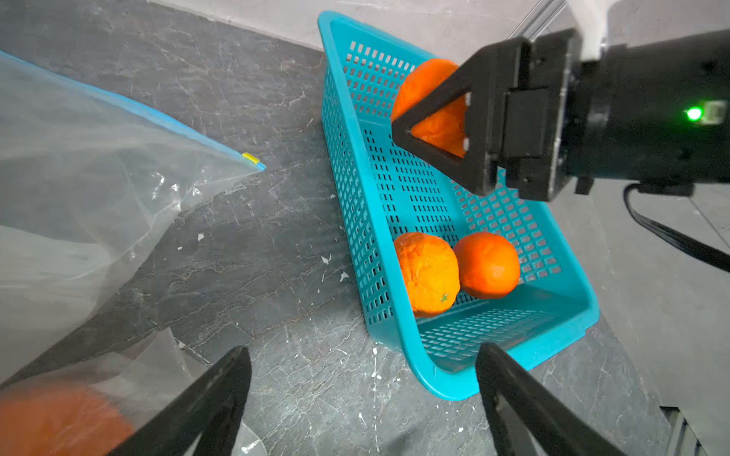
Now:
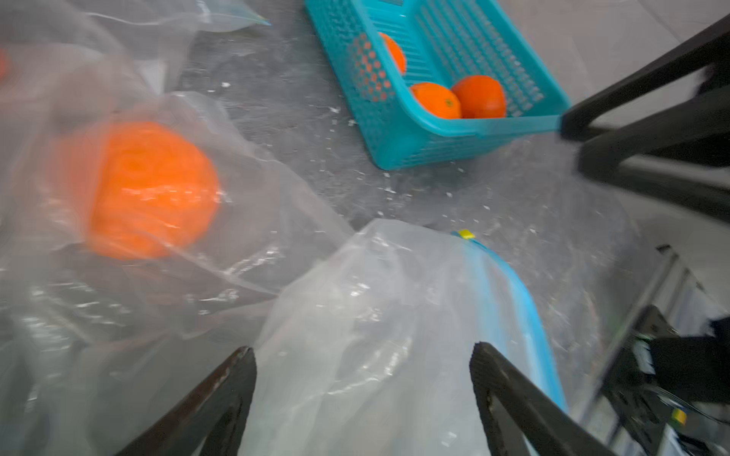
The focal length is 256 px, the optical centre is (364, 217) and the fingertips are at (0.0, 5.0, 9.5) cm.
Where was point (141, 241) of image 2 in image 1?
out of view
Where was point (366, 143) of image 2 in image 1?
[361, 305]
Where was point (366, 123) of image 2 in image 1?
[362, 282]
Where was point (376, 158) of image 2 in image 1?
[368, 325]
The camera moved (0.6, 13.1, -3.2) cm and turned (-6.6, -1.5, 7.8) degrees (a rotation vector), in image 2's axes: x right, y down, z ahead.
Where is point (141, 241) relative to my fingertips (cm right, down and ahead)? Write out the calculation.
Same point in image 1: out of view, so can't triangulate
Estimated depth ~ 14.4 cm
Right of the camera = (x - centre x) * depth / focal length = (141 - 364) * 14.4 / 256 = -12.5 cm
Down from the camera = (y - centre y) * depth / focal length = (241 - 217) * 14.4 / 256 = 1.4 cm
Offset = (right, down, depth) - fingertips = (-12.5, 1.4, 14.4) - (0.0, 5.0, 9.5) = (-12.5, -3.6, 4.9) cm
Would closing now pinch that exact spot? no
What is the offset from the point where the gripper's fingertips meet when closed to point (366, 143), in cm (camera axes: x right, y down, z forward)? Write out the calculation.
Same point in image 1: (361, 305)
Lens distortion: small
Without the rotation = (361, 305) rotated by (6.6, 1.5, -7.8) degrees = (377, 272)
Disparity in y = 272 - 143 = 129 px
Pixels from centre = 272 - 217 = 55 px
Depth = (focal length * move down - pixels from centre * move ahead) / disparity = (256 * 13.1 - 55 * (-3.2)) / 129 = (3353.6 - (-176)) / 129 = 3529.6 / 129 = 27.4 cm
Right of the camera ~ 0.3 cm
Down from the camera ~ -7.5 cm
Offset = (right, down, depth) - fingertips = (0.3, -7.5, 27.4) - (0.0, 5.0, 9.5) = (0.3, -12.5, 17.9) cm
Would closing now pinch that exact spot? no
